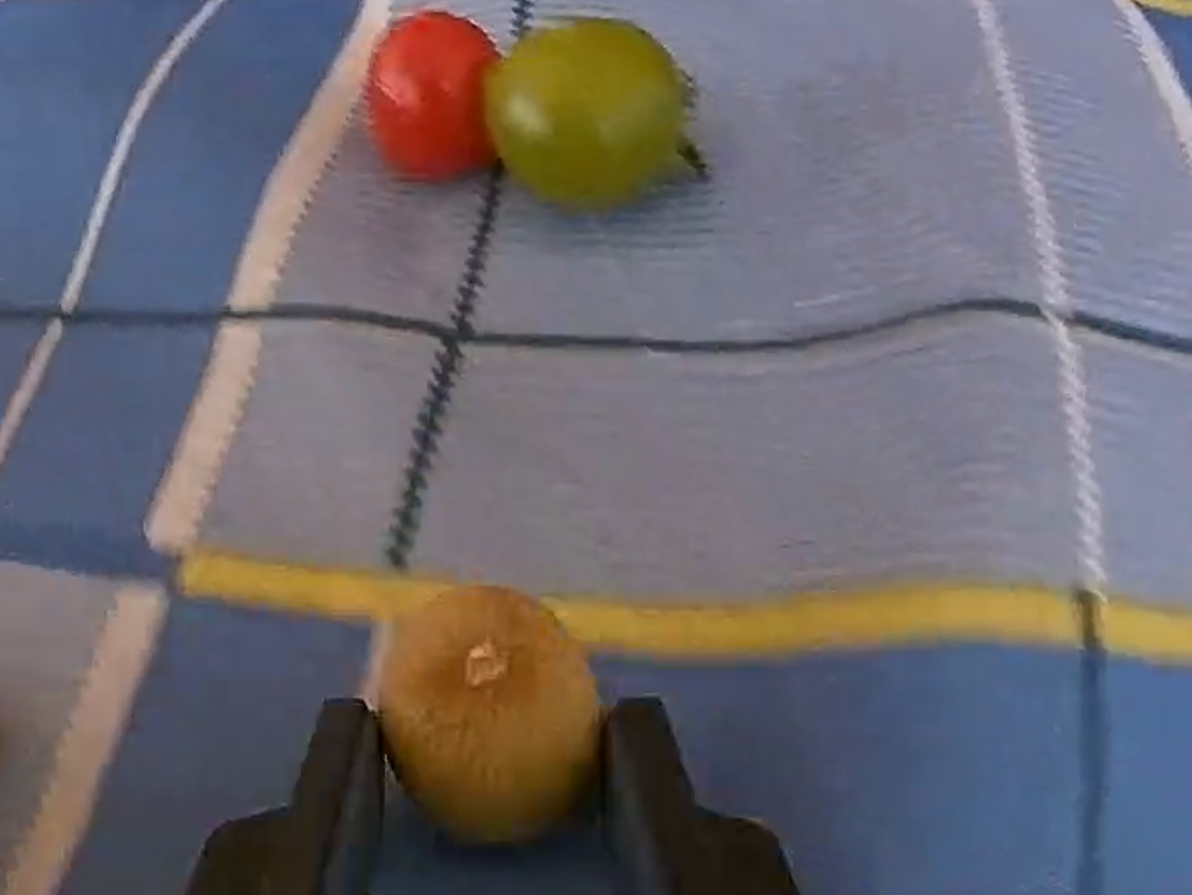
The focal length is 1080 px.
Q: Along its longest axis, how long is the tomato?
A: 3.1 cm
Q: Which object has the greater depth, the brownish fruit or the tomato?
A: the tomato
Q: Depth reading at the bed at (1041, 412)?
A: 14.4 cm
